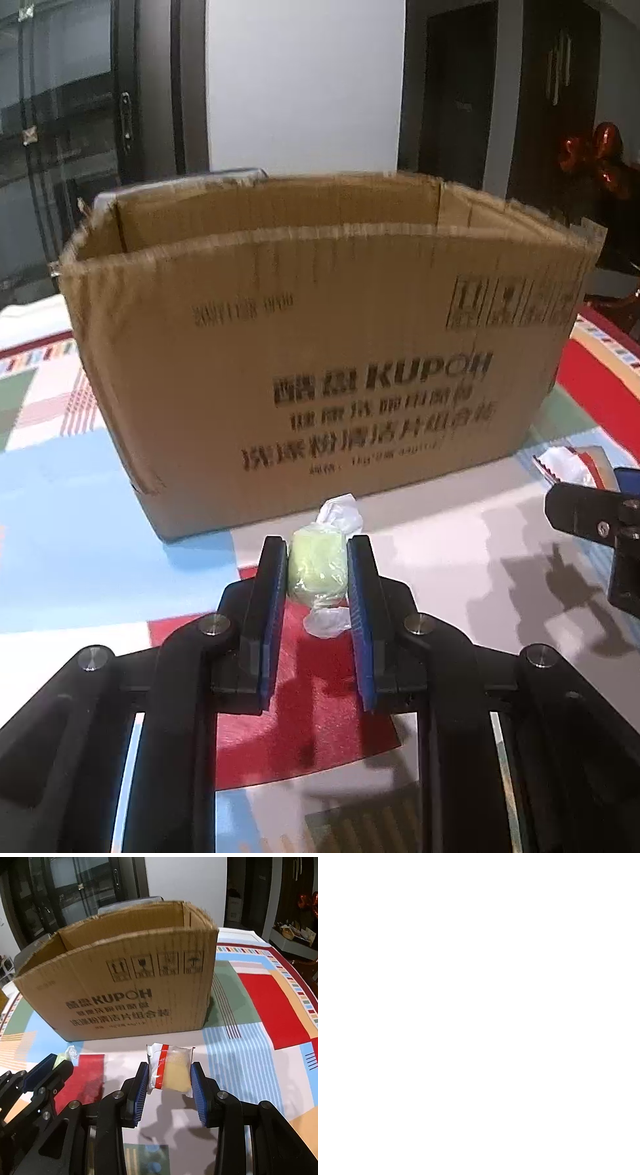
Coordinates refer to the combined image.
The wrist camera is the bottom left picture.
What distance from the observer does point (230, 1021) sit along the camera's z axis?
0.215 m

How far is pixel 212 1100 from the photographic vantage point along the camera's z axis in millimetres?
65

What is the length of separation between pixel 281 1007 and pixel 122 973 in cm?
27.7

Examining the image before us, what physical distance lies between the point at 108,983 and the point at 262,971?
1.100 feet

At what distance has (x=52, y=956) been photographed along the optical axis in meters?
0.191

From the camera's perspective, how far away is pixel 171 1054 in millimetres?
116

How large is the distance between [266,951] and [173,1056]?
1.541 feet

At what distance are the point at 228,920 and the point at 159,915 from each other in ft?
10.972

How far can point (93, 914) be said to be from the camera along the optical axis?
106.2 cm

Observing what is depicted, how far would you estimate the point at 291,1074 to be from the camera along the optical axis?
0.470 feet

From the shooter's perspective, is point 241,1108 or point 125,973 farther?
point 125,973

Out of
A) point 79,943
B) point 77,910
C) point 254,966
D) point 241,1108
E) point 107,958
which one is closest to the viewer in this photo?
point 241,1108

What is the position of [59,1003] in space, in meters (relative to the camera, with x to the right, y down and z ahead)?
(-0.116, -0.016, 0.149)

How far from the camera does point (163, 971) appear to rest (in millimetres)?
125

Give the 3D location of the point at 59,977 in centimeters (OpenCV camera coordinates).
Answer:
(-9.7, -3.8, 12.0)

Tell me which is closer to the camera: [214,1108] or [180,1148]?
[214,1108]

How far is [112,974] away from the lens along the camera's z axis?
125 millimetres
